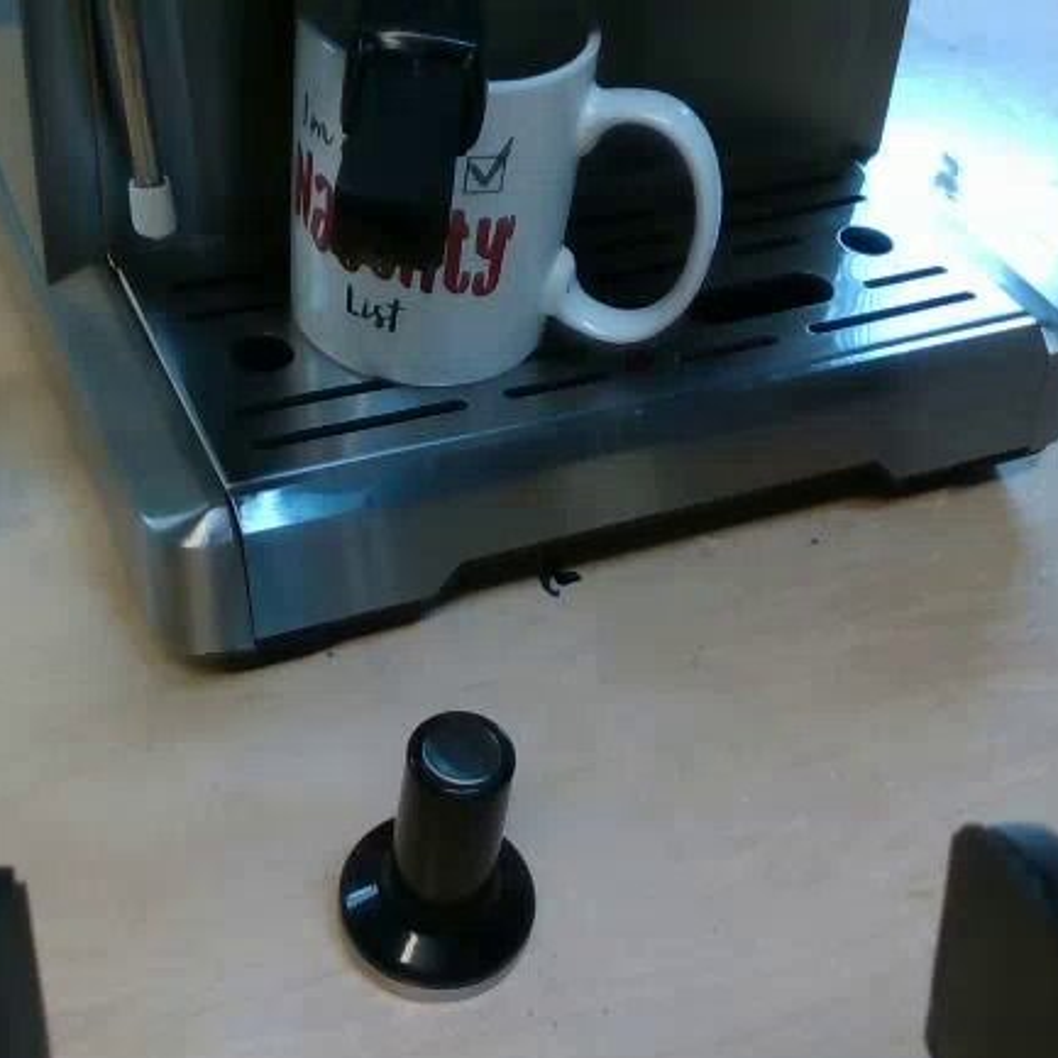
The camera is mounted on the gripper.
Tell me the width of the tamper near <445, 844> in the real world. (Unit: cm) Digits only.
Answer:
4.3
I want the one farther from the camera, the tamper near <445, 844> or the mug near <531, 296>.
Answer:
mug
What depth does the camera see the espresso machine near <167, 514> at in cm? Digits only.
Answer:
39.4
